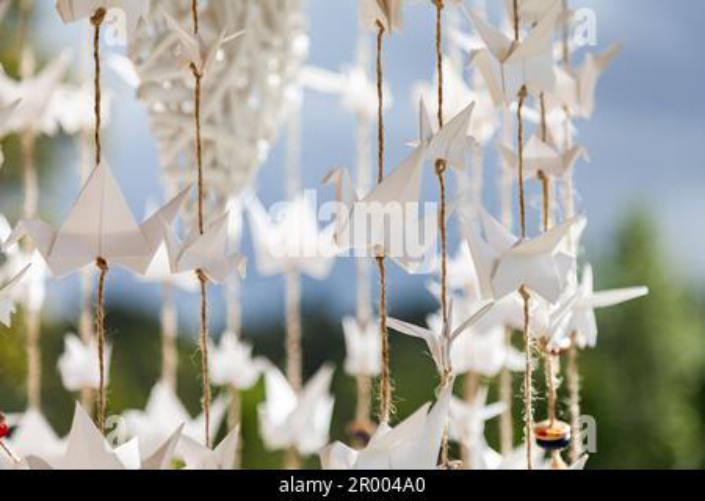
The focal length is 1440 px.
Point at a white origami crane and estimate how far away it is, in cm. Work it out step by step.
Location: (101, 451)
Edges: (25, 456), (173, 451)
Apparent size = sqrt((173 - 25)**2 + (456 - 451)**2) = 148 px
Real size ~ 9.4 cm
Distance = focal length * real size / apparent size = 1440 * 9.4 / 148 = 91.5 cm
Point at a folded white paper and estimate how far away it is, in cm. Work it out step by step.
Location: (398, 442)
Edges: (323, 468), (447, 421)
Apparent size = sqrt((447 - 323)**2 + (468 - 421)**2) = 133 px
Real size ~ 8.6 cm
Distance = focal length * real size / apparent size = 1440 * 8.6 / 133 = 93.1 cm
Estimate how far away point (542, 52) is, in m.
1.040
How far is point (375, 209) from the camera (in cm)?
100.0
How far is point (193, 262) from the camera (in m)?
1.017
